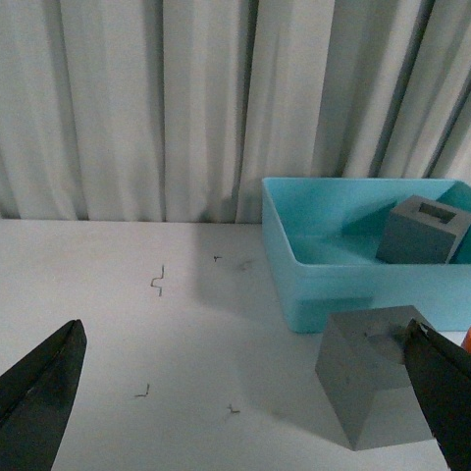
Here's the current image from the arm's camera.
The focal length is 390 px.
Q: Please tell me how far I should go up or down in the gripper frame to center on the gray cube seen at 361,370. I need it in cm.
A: 17.6 down
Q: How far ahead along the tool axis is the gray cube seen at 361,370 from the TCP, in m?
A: 0.141
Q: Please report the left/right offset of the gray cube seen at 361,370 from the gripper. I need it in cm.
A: 12.0 right
